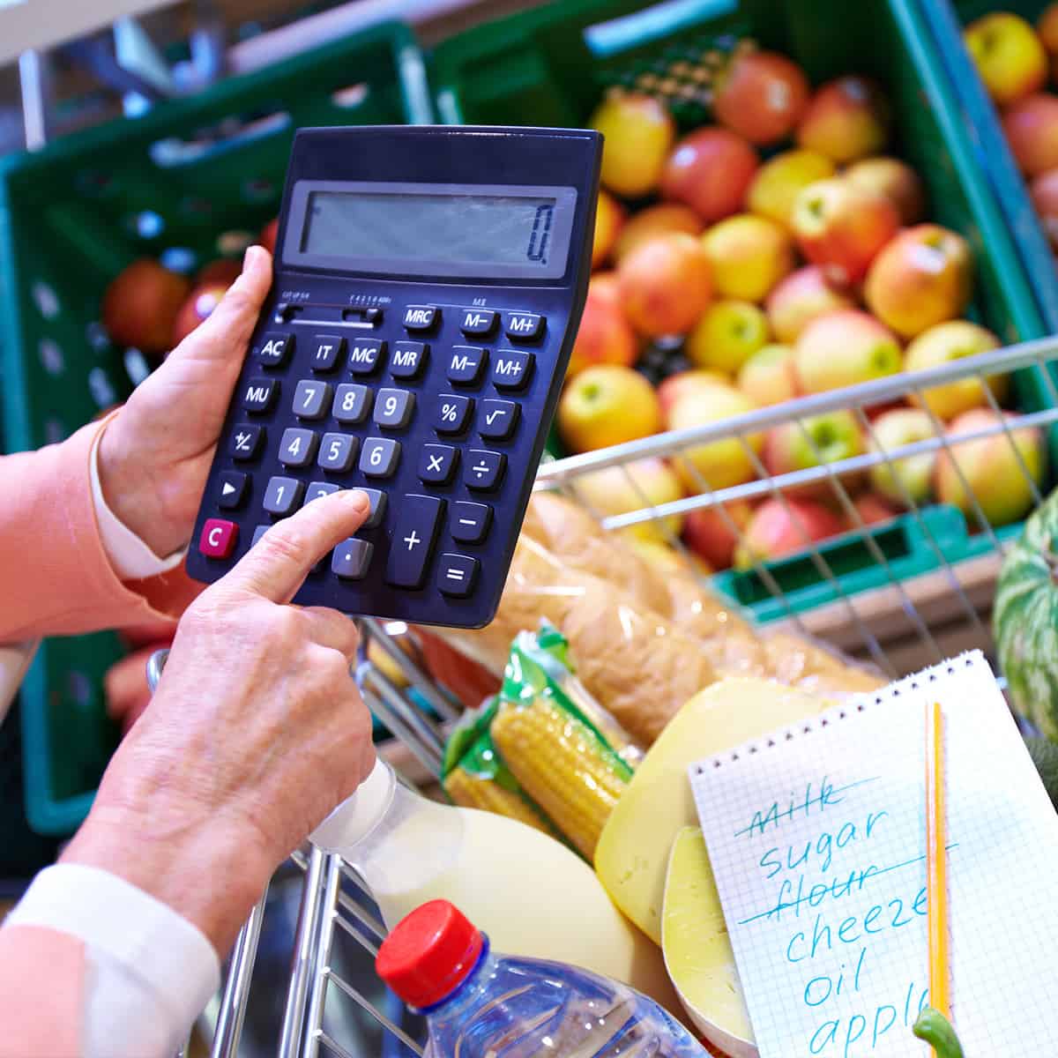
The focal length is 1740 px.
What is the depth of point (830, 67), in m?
1.542
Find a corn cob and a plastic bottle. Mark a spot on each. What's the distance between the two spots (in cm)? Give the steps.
Corn cob: pixel (562, 768), depth ≈ 85.0 cm
Plastic bottle: pixel (490, 882), depth ≈ 78.5 cm
Offset in the image plane ≈ 5.4 cm
Depth offset = 85.0 - 78.5 = 6.5 cm
Distance = √(offset in the image plane² + depth offset²) = √(5.4² + 6.5²) = 8.5 cm
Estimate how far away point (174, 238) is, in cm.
166.1
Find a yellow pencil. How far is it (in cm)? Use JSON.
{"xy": [935, 857], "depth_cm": 70.9}
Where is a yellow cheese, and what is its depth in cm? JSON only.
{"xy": [671, 787], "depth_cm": 79.6}
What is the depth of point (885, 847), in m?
0.725
